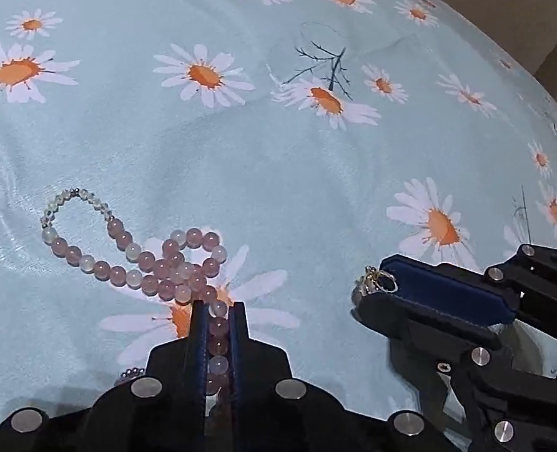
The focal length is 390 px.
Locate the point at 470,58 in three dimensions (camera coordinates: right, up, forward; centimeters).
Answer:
(21.3, 17.4, 34.8)

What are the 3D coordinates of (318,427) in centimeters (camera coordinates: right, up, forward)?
(0.9, -4.0, 6.9)

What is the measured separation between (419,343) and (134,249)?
10.6 centimetres

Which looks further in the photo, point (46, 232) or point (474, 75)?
point (474, 75)

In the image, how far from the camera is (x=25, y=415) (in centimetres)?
6.0

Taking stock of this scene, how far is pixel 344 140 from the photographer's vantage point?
0.21 m

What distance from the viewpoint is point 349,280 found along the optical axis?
15.5 centimetres

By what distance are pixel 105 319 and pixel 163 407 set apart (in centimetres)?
5.1

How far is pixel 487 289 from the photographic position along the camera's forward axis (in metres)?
0.13

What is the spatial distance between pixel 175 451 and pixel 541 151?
388 mm

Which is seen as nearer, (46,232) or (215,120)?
(46,232)

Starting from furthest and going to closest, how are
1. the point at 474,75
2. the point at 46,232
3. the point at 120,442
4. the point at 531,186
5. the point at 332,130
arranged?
the point at 474,75 → the point at 531,186 → the point at 332,130 → the point at 46,232 → the point at 120,442

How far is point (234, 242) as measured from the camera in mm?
147

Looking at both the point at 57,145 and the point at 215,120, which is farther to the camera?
the point at 215,120

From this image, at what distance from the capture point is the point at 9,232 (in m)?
0.11

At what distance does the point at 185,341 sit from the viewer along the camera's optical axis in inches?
3.80

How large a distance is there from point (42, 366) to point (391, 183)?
18.0cm

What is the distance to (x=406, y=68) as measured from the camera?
290 millimetres

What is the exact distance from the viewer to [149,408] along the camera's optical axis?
0.07 meters

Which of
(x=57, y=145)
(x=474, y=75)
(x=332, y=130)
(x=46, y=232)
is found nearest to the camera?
(x=46, y=232)

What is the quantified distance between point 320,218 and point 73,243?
0.10 m

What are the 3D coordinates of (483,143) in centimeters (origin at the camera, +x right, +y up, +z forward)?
(16.6, 6.3, 27.1)

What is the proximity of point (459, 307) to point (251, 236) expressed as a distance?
89 millimetres
